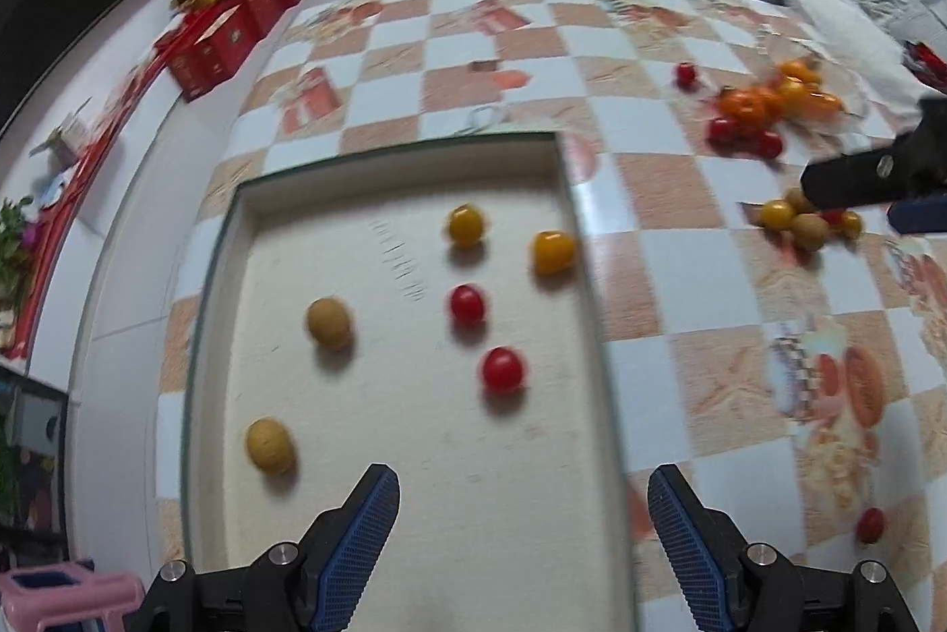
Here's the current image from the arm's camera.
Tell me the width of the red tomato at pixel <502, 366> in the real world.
roughly 0.7 inches
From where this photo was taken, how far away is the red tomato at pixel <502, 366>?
Close to 7.1 inches.
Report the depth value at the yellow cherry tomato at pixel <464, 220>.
Somewhere near 7.9 inches.
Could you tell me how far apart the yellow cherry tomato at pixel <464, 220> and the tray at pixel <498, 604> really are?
About 7.3 inches apart.
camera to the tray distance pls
6.5 inches, roughly.
